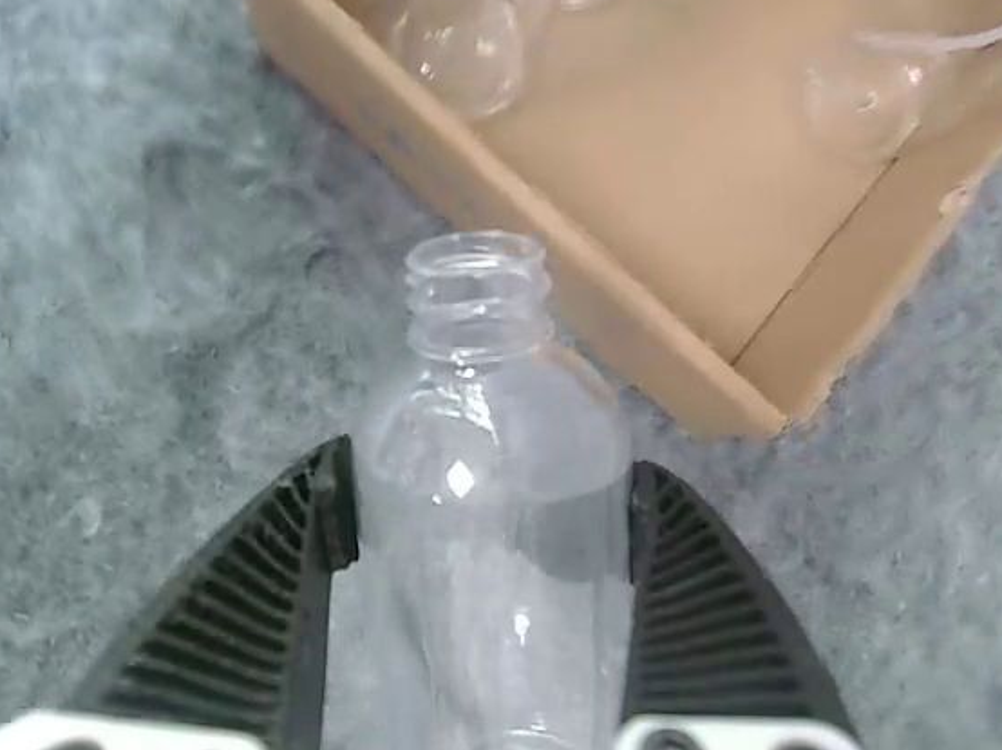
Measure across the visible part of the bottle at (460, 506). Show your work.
Physical span ≈ 4.3 cm
Opposite edges: (359, 506), (626, 506)
Span in pixels = 626 − 359 = 267 px
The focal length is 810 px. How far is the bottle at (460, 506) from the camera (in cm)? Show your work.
Depth = focal length × physical span ÷ span in pixels = 810 × 4.3 ÷ 267 = 13.0 cm
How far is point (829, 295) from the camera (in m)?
0.212
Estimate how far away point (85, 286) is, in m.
0.211
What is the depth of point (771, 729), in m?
0.078
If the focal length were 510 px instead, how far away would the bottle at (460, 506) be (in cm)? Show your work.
Depth = focal length × physical span ÷ span in pixels = 510 × 4.3 ÷ 267 = 8.2 cm
